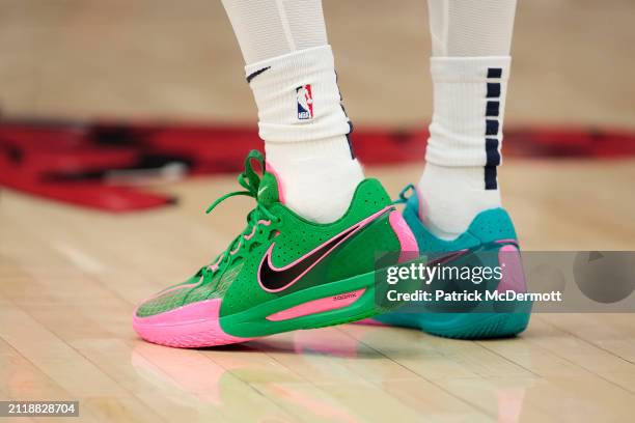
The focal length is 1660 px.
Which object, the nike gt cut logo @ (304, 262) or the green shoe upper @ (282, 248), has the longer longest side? It's the green shoe upper.
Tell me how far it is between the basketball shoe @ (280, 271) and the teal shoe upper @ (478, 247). 0.23 metres or so.
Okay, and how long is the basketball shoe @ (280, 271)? That's around 0.31 metres.
